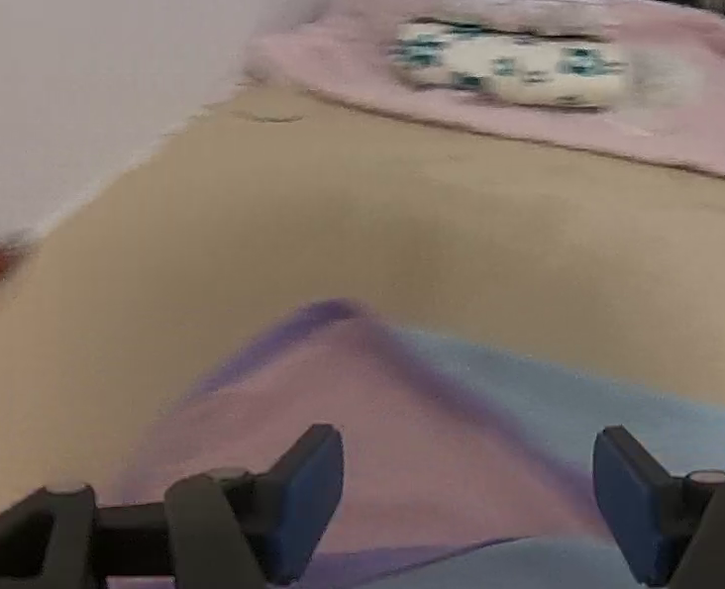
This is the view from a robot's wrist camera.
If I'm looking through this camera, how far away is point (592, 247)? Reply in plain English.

It's 376 millimeters away.

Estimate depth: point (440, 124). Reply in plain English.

501 millimeters.

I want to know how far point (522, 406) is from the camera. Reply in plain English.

It's 259 millimeters away.

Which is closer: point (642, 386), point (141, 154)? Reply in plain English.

The nearer one is point (642, 386).

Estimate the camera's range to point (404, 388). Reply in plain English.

Around 268 millimeters.

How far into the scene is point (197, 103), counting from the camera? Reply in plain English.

Roughly 486 millimeters.

